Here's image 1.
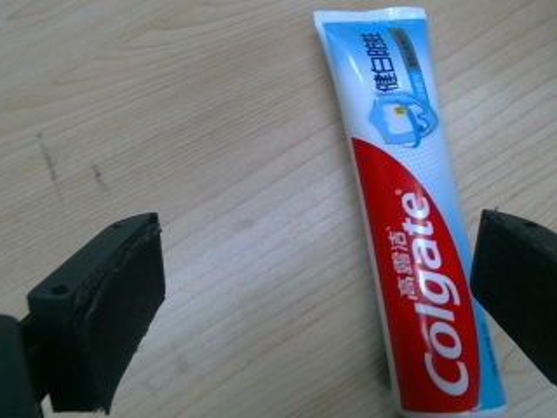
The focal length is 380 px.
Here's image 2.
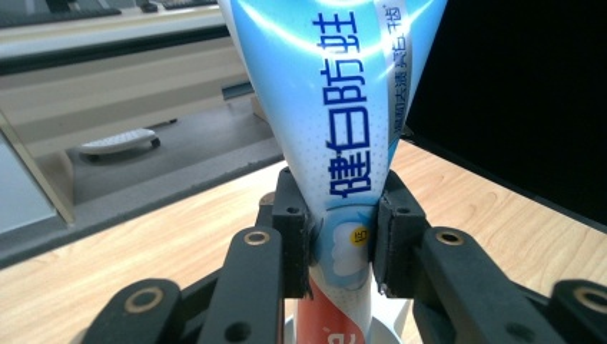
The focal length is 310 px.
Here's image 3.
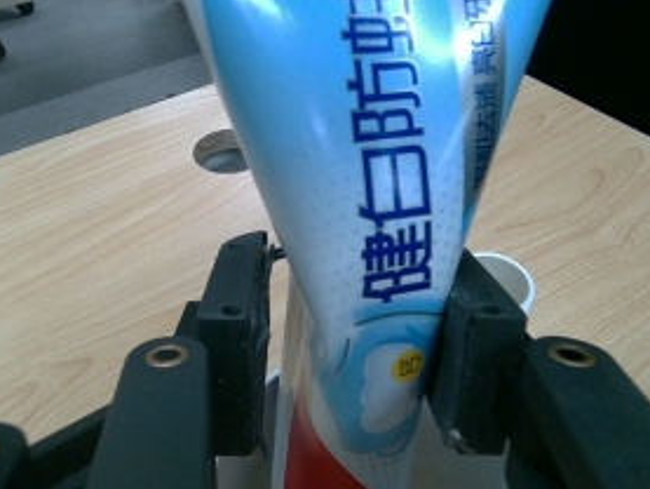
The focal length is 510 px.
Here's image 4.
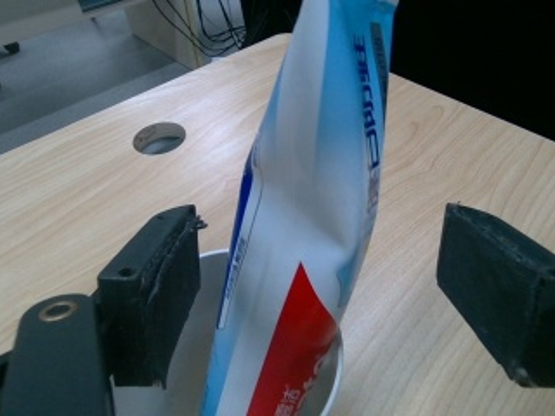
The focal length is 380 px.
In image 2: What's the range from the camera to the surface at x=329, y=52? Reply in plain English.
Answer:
The range from the camera to the surface at x=329, y=52 is 7.3 cm.
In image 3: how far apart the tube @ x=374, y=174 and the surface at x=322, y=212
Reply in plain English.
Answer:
The distance from the tube @ x=374, y=174 to the surface at x=322, y=212 is 0.9 cm.
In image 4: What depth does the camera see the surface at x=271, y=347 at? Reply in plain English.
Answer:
Measured from the camera, the surface at x=271, y=347 is 10.6 cm away.
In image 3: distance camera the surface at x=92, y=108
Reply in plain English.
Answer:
The depth of the surface at x=92, y=108 is 145.2 cm.
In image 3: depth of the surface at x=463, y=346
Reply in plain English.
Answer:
By my estimate, the surface at x=463, y=346 is 7.8 cm from the camera.
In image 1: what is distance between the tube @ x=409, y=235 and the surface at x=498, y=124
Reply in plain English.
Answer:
A straight line from the tube @ x=409, y=235 to the surface at x=498, y=124 would be 8.8 cm long.
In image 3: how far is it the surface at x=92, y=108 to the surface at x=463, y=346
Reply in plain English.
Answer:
distance from the surface at x=92, y=108 to the surface at x=463, y=346 is roughly 160.0 cm
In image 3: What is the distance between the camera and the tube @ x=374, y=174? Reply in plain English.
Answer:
The tube @ x=374, y=174 lies at roughly 7.1 cm from the camera.
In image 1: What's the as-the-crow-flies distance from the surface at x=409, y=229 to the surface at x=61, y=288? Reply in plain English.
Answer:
The segment joining the surface at x=409, y=229 and the surface at x=61, y=288 has a length of 11.8 cm.
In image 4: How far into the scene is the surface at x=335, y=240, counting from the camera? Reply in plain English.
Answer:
The depth at the surface at x=335, y=240 is 9.4 cm.
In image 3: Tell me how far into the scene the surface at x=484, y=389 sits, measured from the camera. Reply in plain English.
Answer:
Relative to the camera, the surface at x=484, y=389 sits at a depth of 7.9 cm.
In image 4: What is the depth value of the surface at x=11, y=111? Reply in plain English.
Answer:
The picture puts the surface at x=11, y=111 at a depth of 150.6 cm.
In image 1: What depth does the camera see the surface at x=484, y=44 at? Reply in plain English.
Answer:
The camera is separated from the surface at x=484, y=44 by 19.6 cm.
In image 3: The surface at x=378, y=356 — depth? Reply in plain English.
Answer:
The camera's distance to the surface at x=378, y=356 comes out to 8.0 cm.
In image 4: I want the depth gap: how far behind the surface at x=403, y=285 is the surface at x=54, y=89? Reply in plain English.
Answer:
The surface at x=54, y=89 is farther from the camera than the surface at x=403, y=285 by 136.8 cm.
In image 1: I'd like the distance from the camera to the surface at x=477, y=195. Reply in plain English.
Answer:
Relative to the camera, the surface at x=477, y=195 sits at a depth of 17.6 cm.
